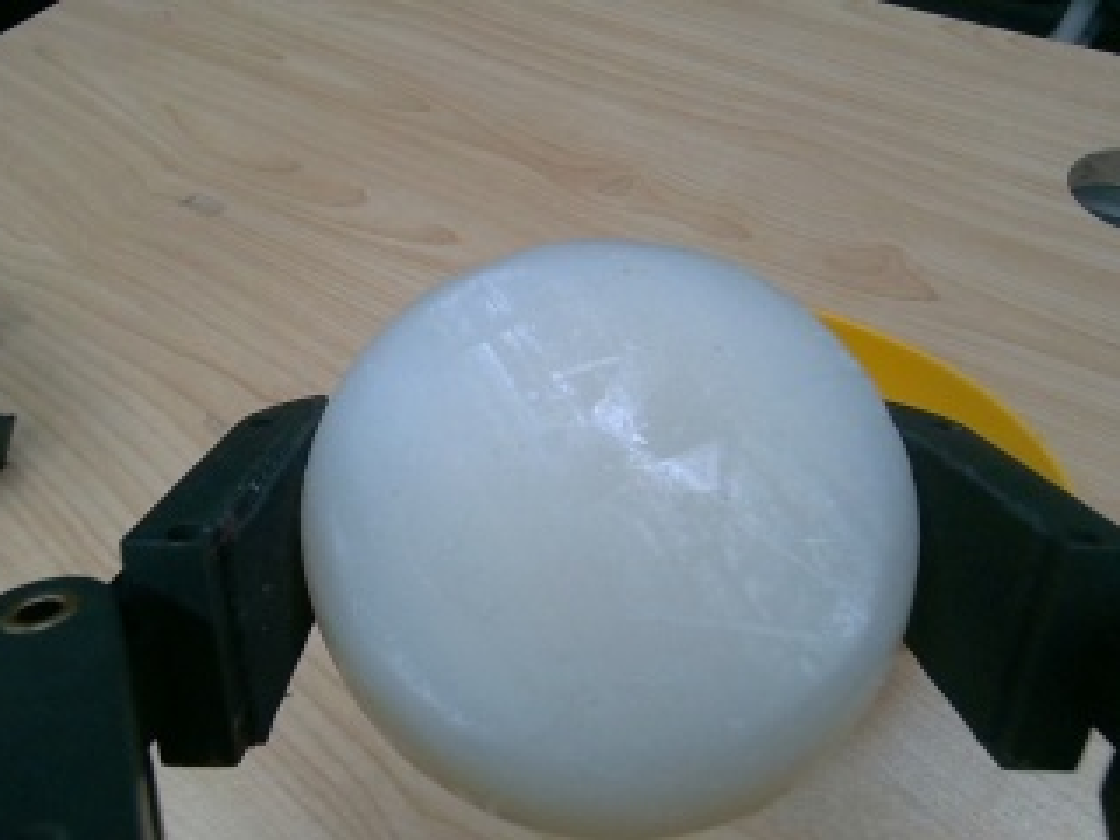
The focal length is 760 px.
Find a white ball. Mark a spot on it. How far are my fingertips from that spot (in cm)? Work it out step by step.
Where the fingertips would meet: pixel (587, 464), depth ~ 11.2 cm
White ball: pixel (614, 533), depth ~ 7.1 cm
Forward = object depth - fingertip depth = 7.1 - 11.2 = -4.1 cm
Right of the fingertips ~ -0.1 cm
Down from the fingertips ~ 0.4 cm
Straight-line distance = sqrt(forward**2 + right**2 + down**2) = sqrt((-4.1)**2 + (-0.1)**2 + 0.4**2) = 4.1 cm
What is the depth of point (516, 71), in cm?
35.9
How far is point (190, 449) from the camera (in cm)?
25.3
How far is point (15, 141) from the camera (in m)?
0.37
